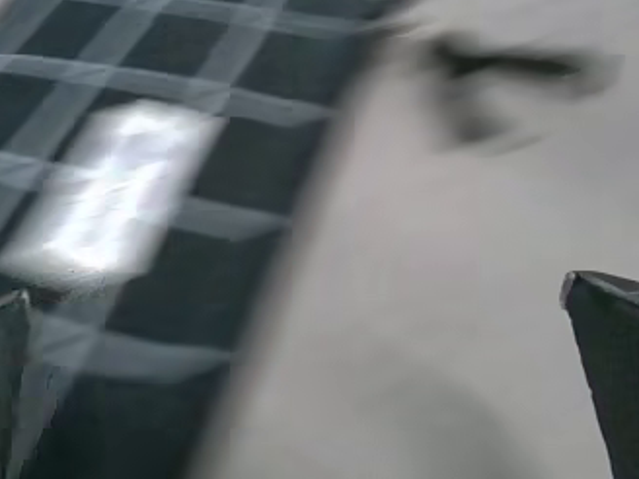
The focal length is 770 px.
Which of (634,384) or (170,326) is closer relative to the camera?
(634,384)

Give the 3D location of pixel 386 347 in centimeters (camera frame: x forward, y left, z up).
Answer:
(15.6, -1.3, -2.2)

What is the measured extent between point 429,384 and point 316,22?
134 millimetres

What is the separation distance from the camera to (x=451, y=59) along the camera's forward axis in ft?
0.755

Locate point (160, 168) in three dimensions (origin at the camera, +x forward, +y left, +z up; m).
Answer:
(0.188, 0.039, 0.017)

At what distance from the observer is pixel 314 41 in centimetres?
23.3

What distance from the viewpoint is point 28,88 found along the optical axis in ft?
0.716

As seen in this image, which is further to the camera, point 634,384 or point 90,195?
point 90,195

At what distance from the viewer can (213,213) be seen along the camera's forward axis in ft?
0.583

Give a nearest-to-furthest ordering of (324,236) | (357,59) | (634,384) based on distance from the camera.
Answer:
(634,384) < (324,236) < (357,59)

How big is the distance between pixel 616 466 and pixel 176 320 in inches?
3.56

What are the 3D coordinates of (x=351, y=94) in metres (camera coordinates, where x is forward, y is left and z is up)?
(0.220, -0.009, 0.040)

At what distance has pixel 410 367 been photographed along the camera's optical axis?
15.2cm

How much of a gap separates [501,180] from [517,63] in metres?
0.051

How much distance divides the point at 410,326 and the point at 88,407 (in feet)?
0.217

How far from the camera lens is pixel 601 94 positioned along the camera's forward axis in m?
0.214

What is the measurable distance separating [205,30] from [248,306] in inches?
4.29

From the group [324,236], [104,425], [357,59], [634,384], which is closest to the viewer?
[634,384]

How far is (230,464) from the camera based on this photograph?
0.139 m

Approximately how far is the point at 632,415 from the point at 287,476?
0.067m

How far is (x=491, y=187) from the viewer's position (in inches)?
7.49

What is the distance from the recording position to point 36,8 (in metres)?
0.253
